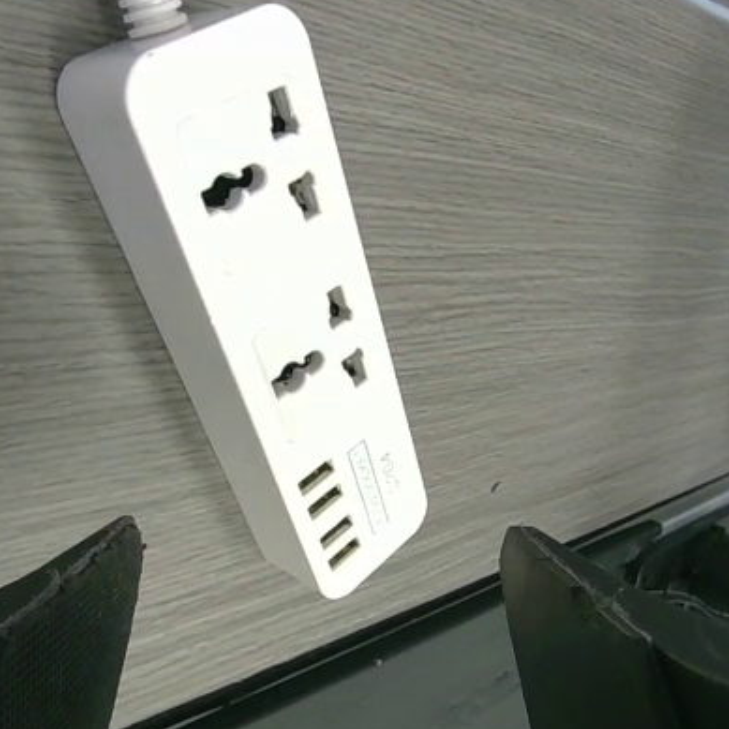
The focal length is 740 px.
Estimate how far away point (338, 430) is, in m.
0.205
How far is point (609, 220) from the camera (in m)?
0.323
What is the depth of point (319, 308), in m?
0.187
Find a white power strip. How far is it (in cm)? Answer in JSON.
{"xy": [201, 130], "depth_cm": 15.1}
